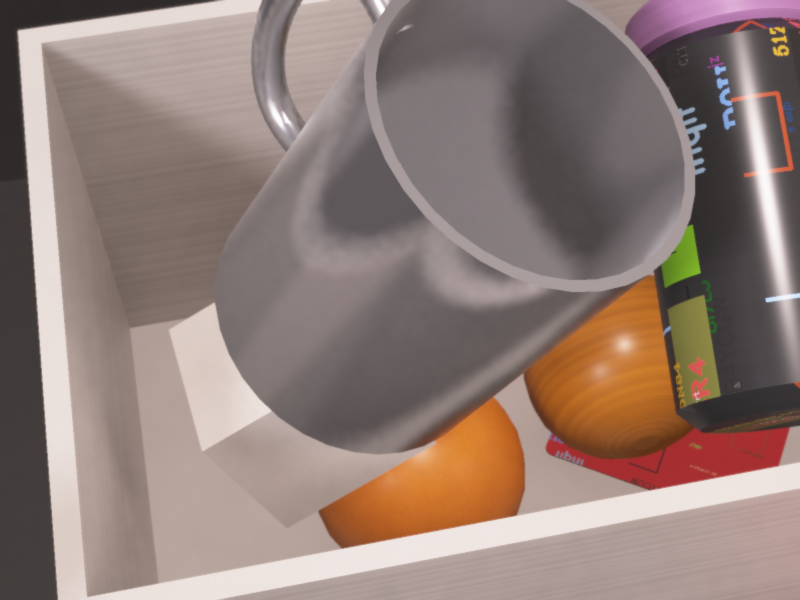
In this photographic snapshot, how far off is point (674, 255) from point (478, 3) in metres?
0.091

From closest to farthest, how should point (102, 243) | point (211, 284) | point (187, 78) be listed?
point (187, 78)
point (102, 243)
point (211, 284)

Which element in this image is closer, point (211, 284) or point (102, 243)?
point (102, 243)

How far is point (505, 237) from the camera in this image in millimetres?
425

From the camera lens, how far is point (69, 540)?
1.144 ft

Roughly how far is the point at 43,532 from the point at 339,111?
0.271 meters

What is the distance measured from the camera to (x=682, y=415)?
0.400m

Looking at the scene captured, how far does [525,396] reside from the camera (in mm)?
562

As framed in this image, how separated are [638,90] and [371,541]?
0.188 meters

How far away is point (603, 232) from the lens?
0.382 m

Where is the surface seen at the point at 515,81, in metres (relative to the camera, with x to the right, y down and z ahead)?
(0.032, -0.060, 0.387)

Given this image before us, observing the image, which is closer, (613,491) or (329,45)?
(329,45)

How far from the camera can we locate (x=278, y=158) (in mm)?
510

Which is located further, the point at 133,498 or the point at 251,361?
the point at 133,498

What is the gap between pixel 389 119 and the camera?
0.405 meters

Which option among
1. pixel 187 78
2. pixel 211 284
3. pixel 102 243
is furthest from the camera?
pixel 211 284

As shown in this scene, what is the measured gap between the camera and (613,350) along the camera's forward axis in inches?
19.39

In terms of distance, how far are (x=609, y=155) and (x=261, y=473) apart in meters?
0.149

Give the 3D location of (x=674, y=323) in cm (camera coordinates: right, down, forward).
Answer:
(7.7, 0.7, 39.5)

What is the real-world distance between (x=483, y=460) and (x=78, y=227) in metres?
0.154

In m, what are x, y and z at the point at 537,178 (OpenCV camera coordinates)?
(0.040, -0.035, 0.405)

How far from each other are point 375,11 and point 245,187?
176mm

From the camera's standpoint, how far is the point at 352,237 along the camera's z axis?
1.088 feet
